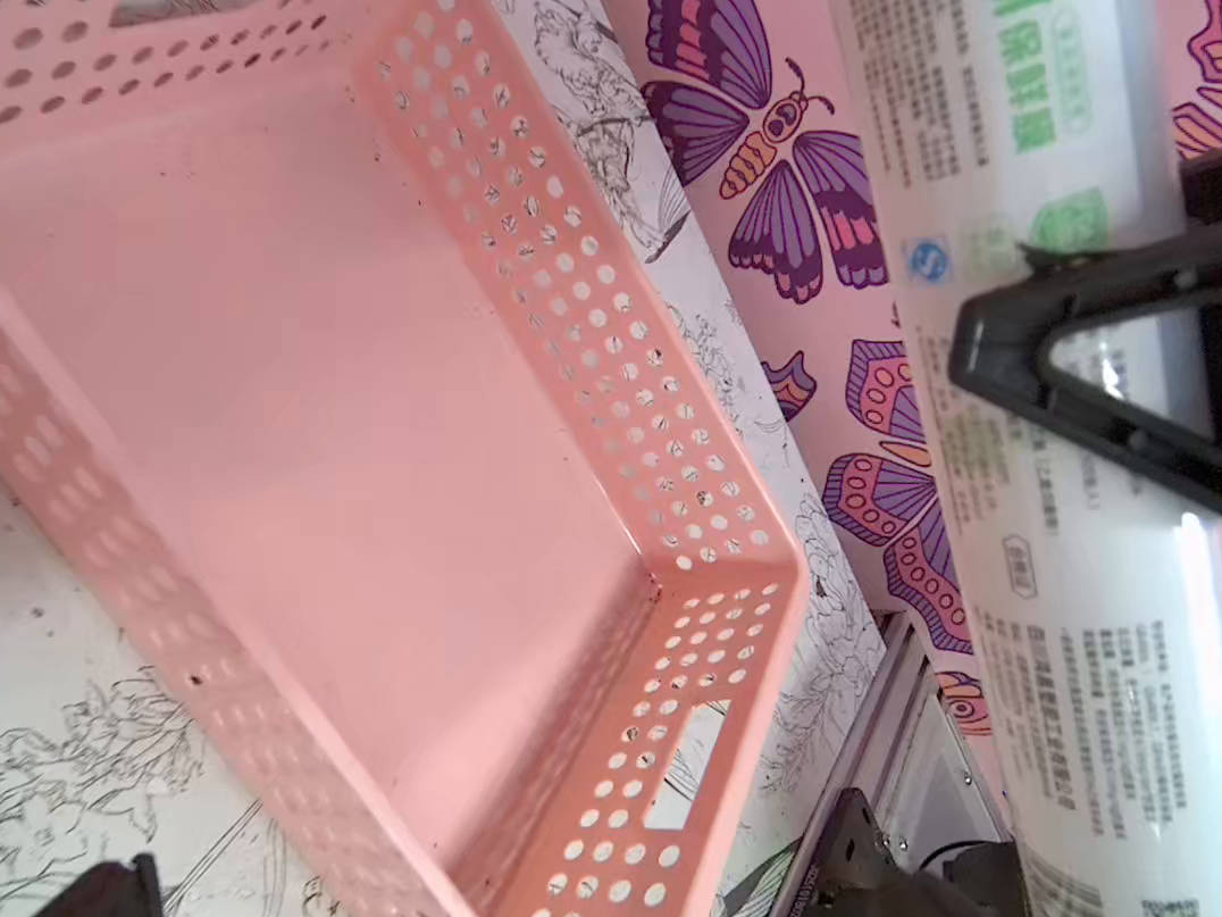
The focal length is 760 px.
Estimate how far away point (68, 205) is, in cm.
26.0
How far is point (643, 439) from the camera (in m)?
0.382
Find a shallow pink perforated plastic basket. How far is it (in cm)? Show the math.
Position in the image: (240, 251)
Opposite edges: (101, 598), (603, 202)
Size in pixels = sqrt((603 - 101)^2 + (598 - 202)^2) = 639 px
True size ≈ 24.7 cm
Distance = focal length * true size / size in pixels = 760 * 24.7 / 639 = 29.4 cm
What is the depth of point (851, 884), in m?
0.452
